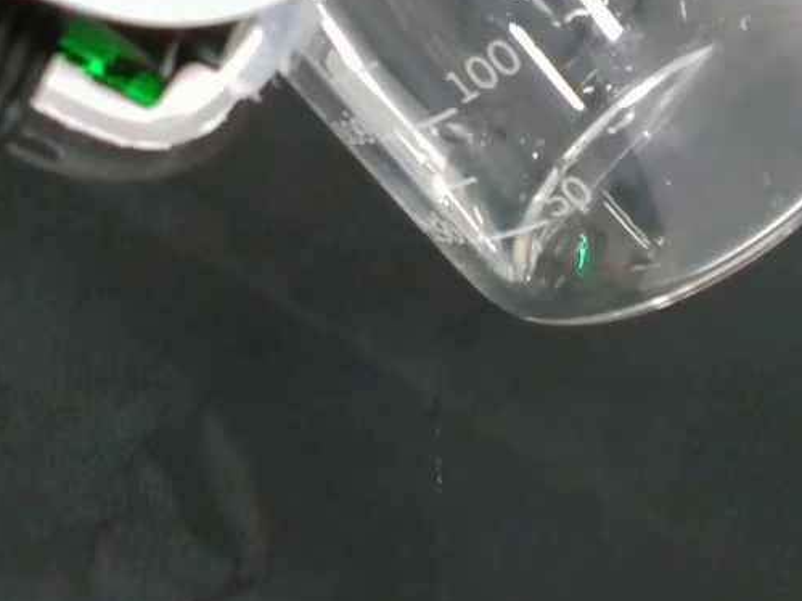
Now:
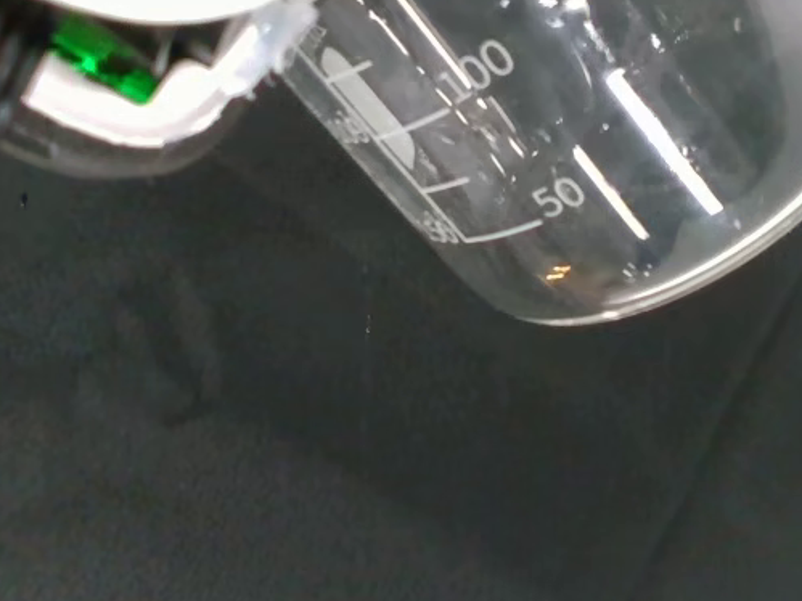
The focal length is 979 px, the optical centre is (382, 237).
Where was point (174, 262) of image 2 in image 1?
[204, 406]
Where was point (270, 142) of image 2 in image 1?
[308, 263]
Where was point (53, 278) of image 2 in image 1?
[66, 431]
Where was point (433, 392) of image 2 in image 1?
[527, 555]
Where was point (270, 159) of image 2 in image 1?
[309, 283]
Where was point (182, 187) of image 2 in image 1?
[210, 318]
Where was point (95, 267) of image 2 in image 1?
[114, 415]
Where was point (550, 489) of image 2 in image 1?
out of view
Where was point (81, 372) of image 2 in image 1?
[99, 541]
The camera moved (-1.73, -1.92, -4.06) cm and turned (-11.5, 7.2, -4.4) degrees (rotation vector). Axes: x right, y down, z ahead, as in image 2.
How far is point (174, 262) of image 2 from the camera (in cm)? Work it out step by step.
Same point in image 1: (204, 406)
Lens distortion: small
Corrected for the turn = (204, 406) rotated by (11.5, -7.2, 4.4) degrees = (71, 191)
Shift in x = 71 − 174 = -103 px
Pixels from centre = 71 − 382 = -311 px
Depth = (focal length × move right − pixels from centre × move ahead) / shift = (979 × (-1.73) − (-311) × (-4.06)) / (-103) = (-1693.67 − 1262.66) / (-103) = -2956.33 / (-103) = 28.7 cm
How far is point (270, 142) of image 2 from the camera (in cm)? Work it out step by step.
Same point in image 1: (308, 263)
Lens distortion: small
Corrected for the turn = (308, 263) rotated by (11.5, -7.2, 4.4) degrees = (186, 52)
Shift in y = 52 − 142 = -90 px
Pixels from centre = 52 − 237 = -185 px
Depth = (focal length × move down − pixels from centre × move ahead) / shift = (979 × (-1.92) − (-185) × (-4.06)) / (-90) = (-1879.68 − 751.1) / (-90) = -2630.78 / (-90) = 29.2 cm
